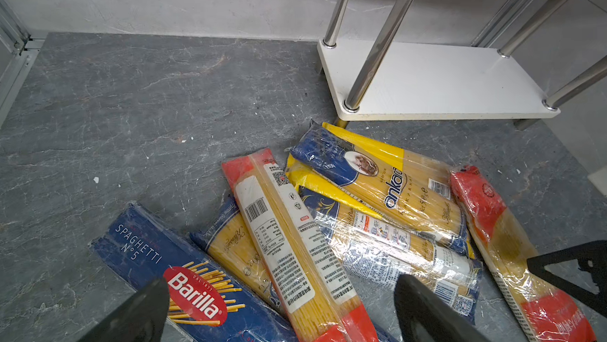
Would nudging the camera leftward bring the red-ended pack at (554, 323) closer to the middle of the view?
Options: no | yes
no
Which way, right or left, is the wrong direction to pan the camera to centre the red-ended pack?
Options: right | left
left
